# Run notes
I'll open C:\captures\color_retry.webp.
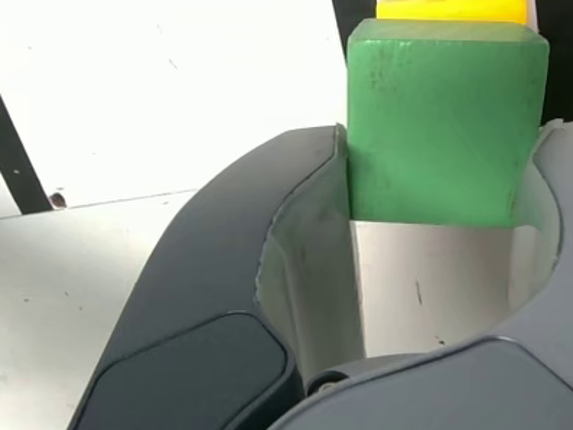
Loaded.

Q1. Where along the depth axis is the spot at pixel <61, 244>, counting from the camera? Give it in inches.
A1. approx. 12.6in

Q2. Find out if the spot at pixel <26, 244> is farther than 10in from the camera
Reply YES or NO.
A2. YES

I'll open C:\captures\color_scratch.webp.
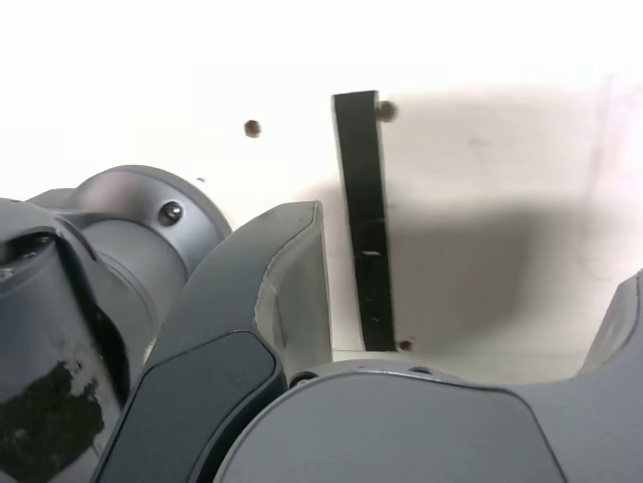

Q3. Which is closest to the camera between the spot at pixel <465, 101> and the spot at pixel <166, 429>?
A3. the spot at pixel <166, 429>

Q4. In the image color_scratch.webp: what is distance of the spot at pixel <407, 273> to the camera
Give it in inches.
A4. approx. 8.3in

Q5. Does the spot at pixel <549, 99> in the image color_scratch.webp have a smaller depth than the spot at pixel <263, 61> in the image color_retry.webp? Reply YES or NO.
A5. YES

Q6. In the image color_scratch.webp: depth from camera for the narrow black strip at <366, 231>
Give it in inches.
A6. approx. 8.0in

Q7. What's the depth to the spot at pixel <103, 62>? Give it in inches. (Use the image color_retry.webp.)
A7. approx. 10.5in

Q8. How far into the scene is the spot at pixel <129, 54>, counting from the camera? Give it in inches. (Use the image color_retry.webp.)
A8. approx. 10.3in

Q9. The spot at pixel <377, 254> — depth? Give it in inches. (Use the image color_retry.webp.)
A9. approx. 10.9in

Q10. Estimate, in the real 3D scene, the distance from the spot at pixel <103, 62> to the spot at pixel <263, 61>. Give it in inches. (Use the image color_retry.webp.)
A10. approx. 3.0in

